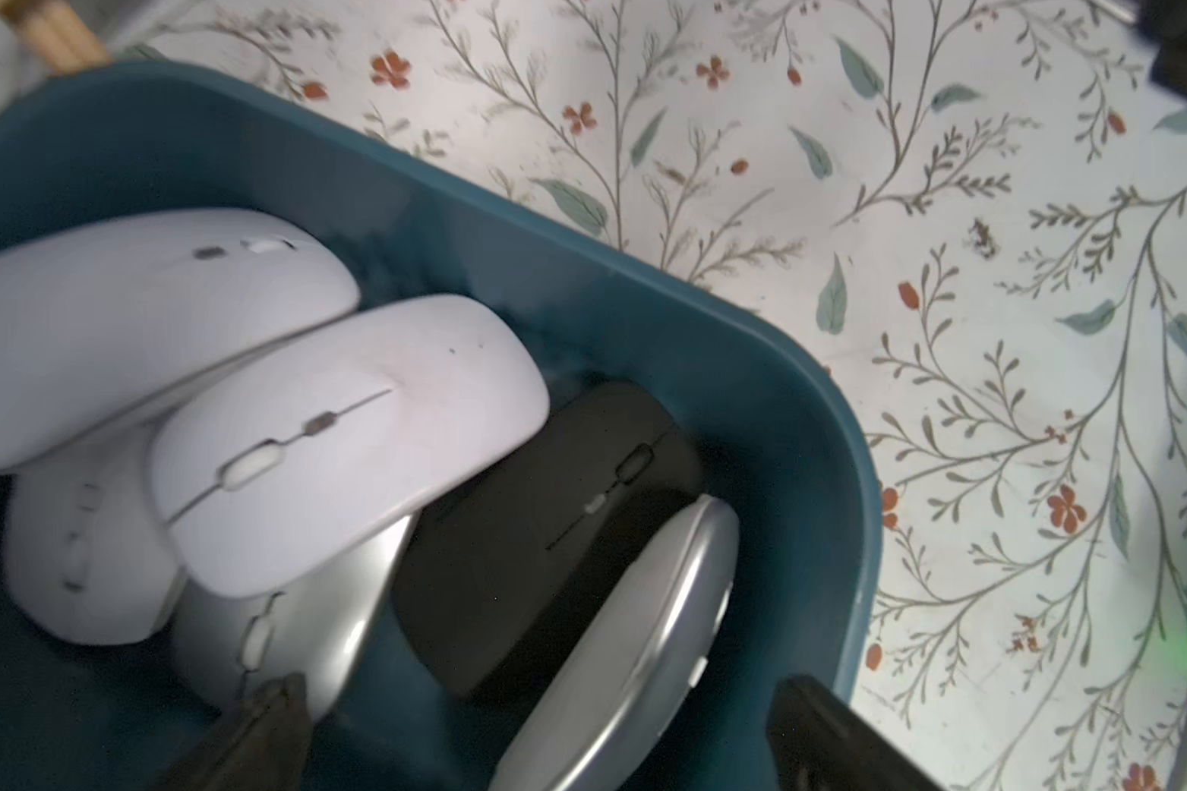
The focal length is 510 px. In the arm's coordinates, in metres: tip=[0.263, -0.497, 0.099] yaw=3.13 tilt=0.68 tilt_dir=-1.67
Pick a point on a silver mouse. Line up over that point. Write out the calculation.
Silver mouse: pixel (624, 670)
Where the gripper would land: (516, 634)
Error right in the picture: about 0.025 m
Error up in the picture: about -0.003 m
Picture right, in the arm's axes = (cos(yaw), sin(yaw)) = (cos(3.13), sin(3.13)) = (-1.000, 0.012)
Picture up, in the arm's axes = (-sin(yaw), cos(yaw)) = (-0.012, -1.000)
Move = error right * picture right + error up * picture up = 0.025 * (-1.000, 0.012) + (-0.003) * (-0.012, -1.000) = (-0.025, 0.003) m
Target = tip + move = (0.263, -0.497) + (-0.025, 0.003) = (0.238, -0.494) m
Distance to move = sqrt((-0.025)^2 + 0.003^2) = 0.025 m
Lined up before moving (within 0.02 m)? 0.025 >= 0.02, so no
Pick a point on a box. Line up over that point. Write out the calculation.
Box: pixel (787, 401)
Where the gripper would land: (516, 634)
Error right in the picture: about 0.068 m
Error up in the picture: about 0.060 m
Picture right, in the arm's axes = (cos(yaw), sin(yaw)) = (cos(3.13), sin(3.13)) = (-1.000, 0.012)
Picture up, in the arm's axes = (-sin(yaw), cos(yaw)) = (-0.012, -1.000)
Move = error right * picture right + error up * picture up = 0.068 * (-1.000, 0.012) + 0.060 * (-0.012, -1.000) = (-0.069, -0.059) m
Target = tip + move = (0.263, -0.497) + (-0.069, -0.059) = (0.194, -0.556) m
Distance to move = sqrt((-0.069)^2 + (-0.059)^2) = 0.091 m
Lined up before moving (within 0.02 m)? 0.091 >= 0.02, so no
